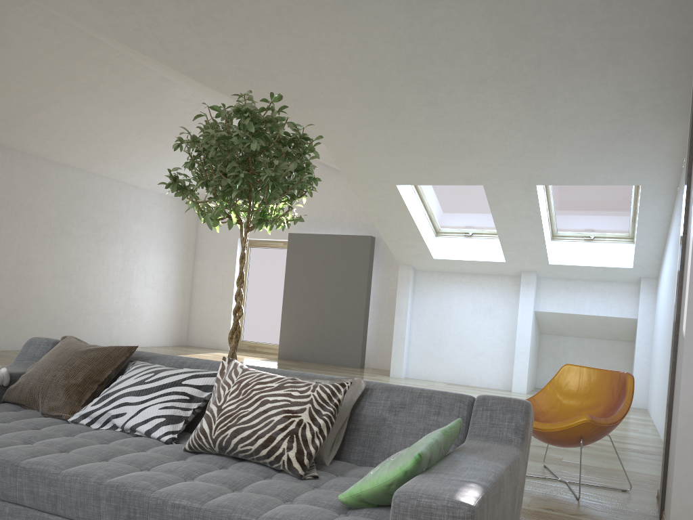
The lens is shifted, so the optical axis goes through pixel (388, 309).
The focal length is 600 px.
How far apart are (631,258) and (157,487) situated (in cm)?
723

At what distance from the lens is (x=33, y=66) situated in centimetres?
674

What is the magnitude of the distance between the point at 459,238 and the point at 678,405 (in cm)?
593

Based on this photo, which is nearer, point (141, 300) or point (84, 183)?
point (84, 183)

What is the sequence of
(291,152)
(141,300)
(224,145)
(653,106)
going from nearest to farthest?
1. (224,145)
2. (291,152)
3. (653,106)
4. (141,300)

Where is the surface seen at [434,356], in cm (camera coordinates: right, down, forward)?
(70, 71, 909)

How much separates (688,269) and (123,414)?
8.61ft

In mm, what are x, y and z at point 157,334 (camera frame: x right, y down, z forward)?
(-4236, 445, 11026)

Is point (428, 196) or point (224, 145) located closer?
point (224, 145)

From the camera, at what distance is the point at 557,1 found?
4.39 metres

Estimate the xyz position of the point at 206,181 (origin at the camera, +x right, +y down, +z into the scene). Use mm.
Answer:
(-877, -617, 2894)

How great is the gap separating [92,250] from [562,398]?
820 centimetres

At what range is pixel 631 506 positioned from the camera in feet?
11.0

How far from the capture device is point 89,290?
9.56 meters

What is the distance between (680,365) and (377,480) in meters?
1.96

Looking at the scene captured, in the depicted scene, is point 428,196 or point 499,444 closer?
point 499,444

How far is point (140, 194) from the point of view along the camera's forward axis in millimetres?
10398

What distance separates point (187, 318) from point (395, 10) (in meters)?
8.43

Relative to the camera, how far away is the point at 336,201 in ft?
35.2

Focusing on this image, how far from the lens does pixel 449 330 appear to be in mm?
9010

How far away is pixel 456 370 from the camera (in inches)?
352

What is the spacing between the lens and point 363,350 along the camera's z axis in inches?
400

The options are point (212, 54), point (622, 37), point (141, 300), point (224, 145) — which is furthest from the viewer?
point (141, 300)
